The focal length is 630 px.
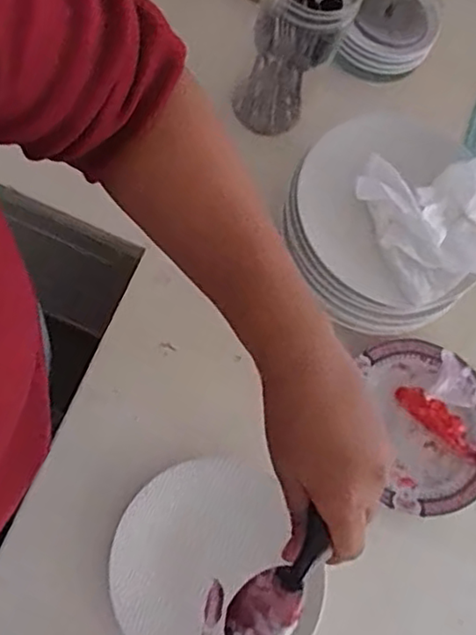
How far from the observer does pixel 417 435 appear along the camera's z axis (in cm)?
69.5

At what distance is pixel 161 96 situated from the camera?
38.2 cm

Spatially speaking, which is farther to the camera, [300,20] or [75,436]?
[75,436]

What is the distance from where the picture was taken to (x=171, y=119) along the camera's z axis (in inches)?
15.20

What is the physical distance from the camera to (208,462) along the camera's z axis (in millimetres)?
665

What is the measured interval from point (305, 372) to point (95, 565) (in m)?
0.38

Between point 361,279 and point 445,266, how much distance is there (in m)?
0.09

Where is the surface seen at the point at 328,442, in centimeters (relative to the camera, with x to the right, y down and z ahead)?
(4.9, 7.0, 37.6)

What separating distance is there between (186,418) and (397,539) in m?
0.26

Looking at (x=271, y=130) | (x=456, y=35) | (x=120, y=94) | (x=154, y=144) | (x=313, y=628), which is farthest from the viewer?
(x=456, y=35)

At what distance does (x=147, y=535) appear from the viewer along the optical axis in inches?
25.38

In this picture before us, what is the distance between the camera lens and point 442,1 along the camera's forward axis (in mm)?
863

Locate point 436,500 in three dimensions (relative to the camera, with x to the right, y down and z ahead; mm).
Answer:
(192, 181, 676)

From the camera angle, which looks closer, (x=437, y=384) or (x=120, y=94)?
(x=120, y=94)

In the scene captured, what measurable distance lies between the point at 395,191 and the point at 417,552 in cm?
37.5

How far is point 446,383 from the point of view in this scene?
688 millimetres

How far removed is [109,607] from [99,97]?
0.49 meters

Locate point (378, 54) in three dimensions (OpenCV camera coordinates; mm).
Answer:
(160, -309, 758)

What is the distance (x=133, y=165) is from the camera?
15.82 inches

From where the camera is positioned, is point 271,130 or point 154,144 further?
point 271,130

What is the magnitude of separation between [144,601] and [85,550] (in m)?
0.08

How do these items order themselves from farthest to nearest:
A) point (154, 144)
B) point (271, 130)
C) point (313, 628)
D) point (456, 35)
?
1. point (456, 35)
2. point (271, 130)
3. point (313, 628)
4. point (154, 144)

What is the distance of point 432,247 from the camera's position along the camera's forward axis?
638 mm
